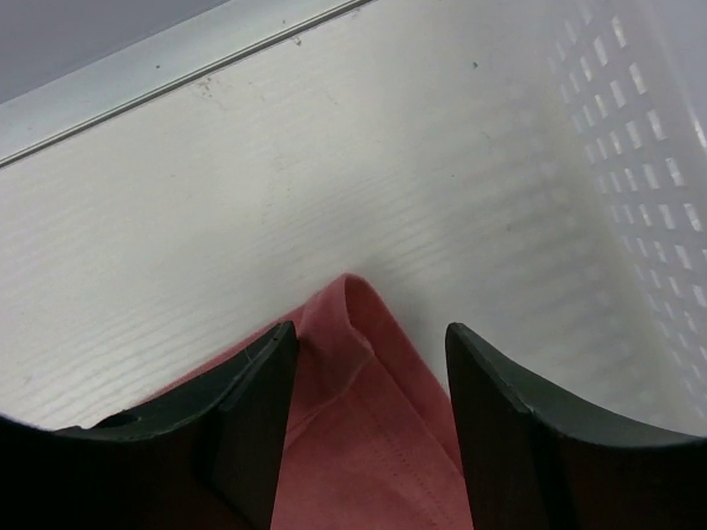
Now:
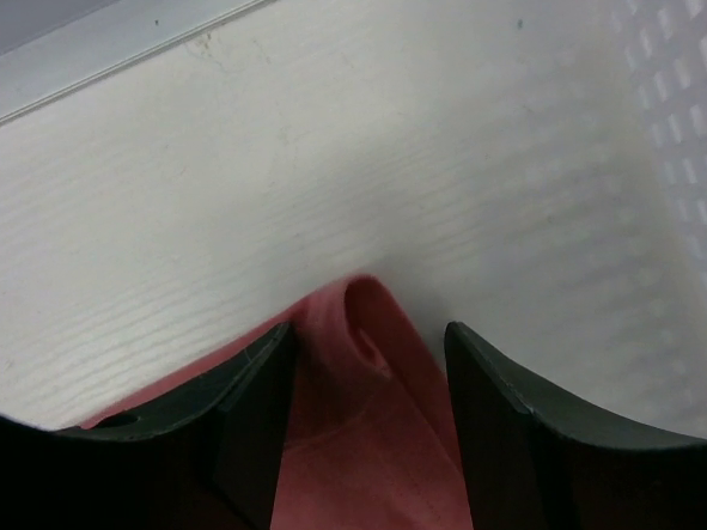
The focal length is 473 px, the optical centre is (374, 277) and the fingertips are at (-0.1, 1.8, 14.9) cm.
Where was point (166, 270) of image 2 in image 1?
[174, 286]
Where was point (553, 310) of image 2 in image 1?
[516, 304]
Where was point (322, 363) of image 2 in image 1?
[320, 357]
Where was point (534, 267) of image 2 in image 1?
[498, 267]
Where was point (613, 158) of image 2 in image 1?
[557, 174]
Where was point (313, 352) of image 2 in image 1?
[312, 349]
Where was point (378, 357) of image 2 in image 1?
[369, 349]
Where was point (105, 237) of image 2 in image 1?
[118, 258]
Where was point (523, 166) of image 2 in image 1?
[484, 183]
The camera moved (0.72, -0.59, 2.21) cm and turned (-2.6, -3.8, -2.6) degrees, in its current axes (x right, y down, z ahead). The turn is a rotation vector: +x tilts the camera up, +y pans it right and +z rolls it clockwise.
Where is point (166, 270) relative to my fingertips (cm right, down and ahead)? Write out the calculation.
Same point in image 1: (174, 286)
Lens distortion: small
Without the rotation = (174, 286) rotated by (2.6, 3.8, 2.6) degrees = (210, 256)
Disparity in x = 210 - 166 = 44 px
Pixels from centre = 210 - 374 = -164 px
Depth = (focal length * move right - pixels from centre * move ahead) / disparity = (473 * 0.72 - (-164) * 2.21) / 44 = (340.56 - (-362.44)) / 44 = 703 / 44 = 16.0 cm
Right of the camera = (x - centre x) * depth / focal length = (166 - 374) * 16.0 / 473 = -7.0 cm
Down from the camera = (y - centre y) * depth / focal length = (270 - 277) * 16.0 / 473 = -0.2 cm
From the fingertips = (right, down, depth) - fingertips = (-7.0, -0.2, 16.0) - (-0.1, 1.8, 14.9) = (-6.9, -2.0, 1.1) cm
Would the fingertips close on that exact spot? no
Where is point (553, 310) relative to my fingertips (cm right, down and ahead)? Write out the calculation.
Same point in image 1: (516, 304)
Lens distortion: small
Without the rotation = (516, 304) rotated by (2.6, 3.8, 2.6) degrees = (550, 290)
Disparity in y = 290 - 310 = -20 px
Pixels from centre = 290 - 277 = 13 px
Depth = (focal length * move down - pixels from centre * move ahead) / disparity = (473 * (-0.59) - 13 * 2.21) / (-20) = (-279.07 - 28.73) / (-20) = -307.8 / (-20) = 15.4 cm
Right of the camera = (x - centre x) * depth / focal length = (553 - 374) * 15.4 / 473 = 5.8 cm
Down from the camera = (y - centre y) * depth / focal length = (310 - 277) * 15.4 / 473 = 1.1 cm
From the fingertips = (right, down, depth) - fingertips = (5.8, 1.1, 15.4) - (-0.1, 1.8, 14.9) = (5.9, -0.7, 0.5) cm
Would the fingertips close on that exact spot? no
